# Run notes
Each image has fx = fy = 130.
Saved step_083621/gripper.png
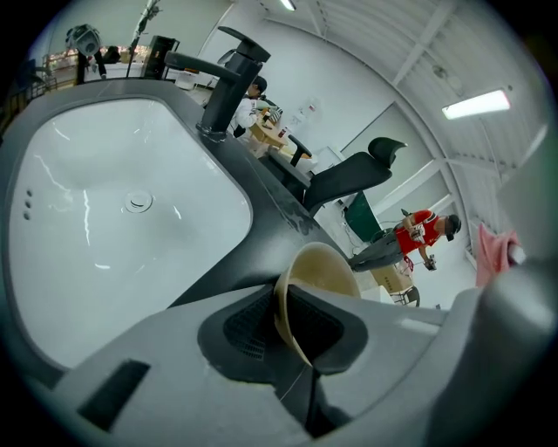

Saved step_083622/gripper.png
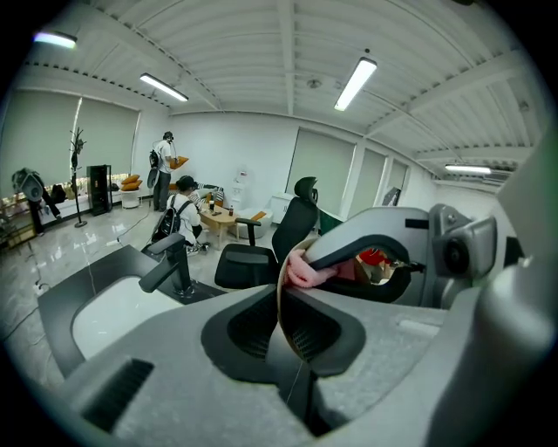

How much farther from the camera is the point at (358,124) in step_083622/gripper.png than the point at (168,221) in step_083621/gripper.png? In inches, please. 93.6 in
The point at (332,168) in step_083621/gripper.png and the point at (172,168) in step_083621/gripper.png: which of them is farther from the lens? The point at (332,168) in step_083621/gripper.png
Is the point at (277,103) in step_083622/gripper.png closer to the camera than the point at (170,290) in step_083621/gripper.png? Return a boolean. False
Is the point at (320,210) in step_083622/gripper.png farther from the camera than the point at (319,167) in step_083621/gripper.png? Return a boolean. True
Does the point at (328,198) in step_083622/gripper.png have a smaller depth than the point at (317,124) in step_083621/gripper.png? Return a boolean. False
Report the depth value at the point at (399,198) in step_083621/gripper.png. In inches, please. 96.5 in
